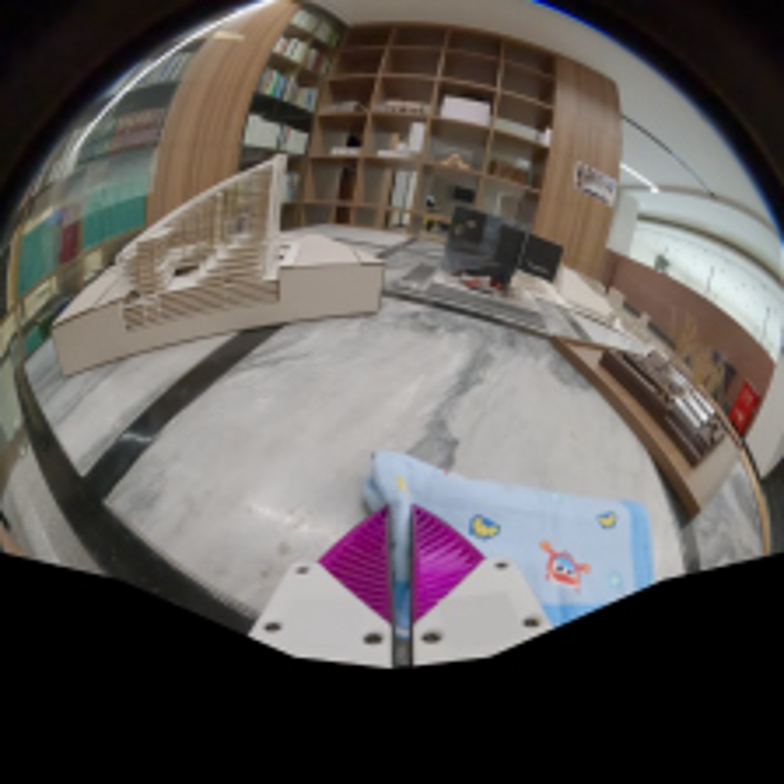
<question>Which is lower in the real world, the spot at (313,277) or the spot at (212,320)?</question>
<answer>the spot at (212,320)</answer>
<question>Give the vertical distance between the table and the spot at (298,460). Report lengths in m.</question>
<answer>roughly 0.000 m</answer>
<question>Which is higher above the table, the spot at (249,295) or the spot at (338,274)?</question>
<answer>the spot at (338,274)</answer>
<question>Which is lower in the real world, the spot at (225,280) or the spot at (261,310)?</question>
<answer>the spot at (261,310)</answer>
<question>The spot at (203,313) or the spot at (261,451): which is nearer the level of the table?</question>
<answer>the spot at (261,451)</answer>
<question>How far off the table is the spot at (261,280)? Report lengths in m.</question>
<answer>roughly 0.071 m</answer>
